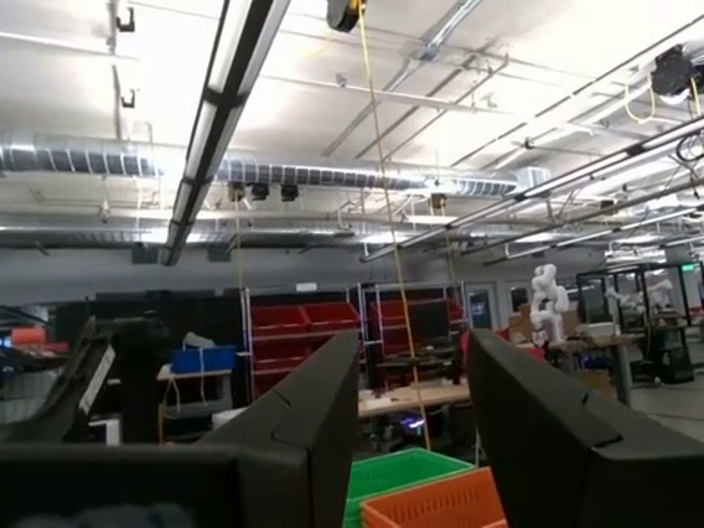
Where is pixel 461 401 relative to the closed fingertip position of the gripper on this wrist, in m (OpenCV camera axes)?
(0.615, 0.769, 2.582)

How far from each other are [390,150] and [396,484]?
13.134 ft

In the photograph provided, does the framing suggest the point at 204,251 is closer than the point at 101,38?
No

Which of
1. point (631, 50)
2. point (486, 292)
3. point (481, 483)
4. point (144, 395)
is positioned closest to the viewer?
point (481, 483)

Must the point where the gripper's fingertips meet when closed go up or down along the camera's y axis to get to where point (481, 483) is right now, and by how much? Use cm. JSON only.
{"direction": "down", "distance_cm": 19.5}

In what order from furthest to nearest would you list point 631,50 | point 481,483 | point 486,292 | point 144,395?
point 486,292 > point 631,50 > point 144,395 > point 481,483

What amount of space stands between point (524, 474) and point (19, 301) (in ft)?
18.256

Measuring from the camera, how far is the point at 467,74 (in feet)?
10.844

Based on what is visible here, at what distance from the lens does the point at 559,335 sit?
3.397m

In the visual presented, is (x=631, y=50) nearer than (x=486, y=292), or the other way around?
(x=631, y=50)

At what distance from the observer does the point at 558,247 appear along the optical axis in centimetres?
545.9

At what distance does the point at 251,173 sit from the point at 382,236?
5.868 feet

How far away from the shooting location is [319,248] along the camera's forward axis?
17.286 feet

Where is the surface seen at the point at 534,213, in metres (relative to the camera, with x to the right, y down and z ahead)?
(2.111, -0.584, 5.390)

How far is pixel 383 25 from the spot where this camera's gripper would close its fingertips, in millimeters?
3055

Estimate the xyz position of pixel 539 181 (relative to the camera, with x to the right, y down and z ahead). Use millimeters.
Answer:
(1917, -849, 4777)

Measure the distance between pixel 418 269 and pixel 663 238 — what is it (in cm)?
287.7

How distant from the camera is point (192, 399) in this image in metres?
3.639

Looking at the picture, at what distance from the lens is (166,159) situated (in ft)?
11.604

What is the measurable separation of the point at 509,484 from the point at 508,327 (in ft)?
12.832

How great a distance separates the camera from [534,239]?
5.398 metres

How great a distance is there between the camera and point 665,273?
5.276m

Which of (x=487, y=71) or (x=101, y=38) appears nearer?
(x=101, y=38)

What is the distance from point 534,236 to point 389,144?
226.0 cm

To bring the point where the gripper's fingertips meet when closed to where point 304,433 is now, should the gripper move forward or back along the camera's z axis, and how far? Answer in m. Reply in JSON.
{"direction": "back", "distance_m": 0.049}

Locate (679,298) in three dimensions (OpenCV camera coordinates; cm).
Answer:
(370.2, 38.9, 518.3)

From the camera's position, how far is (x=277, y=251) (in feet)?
17.003
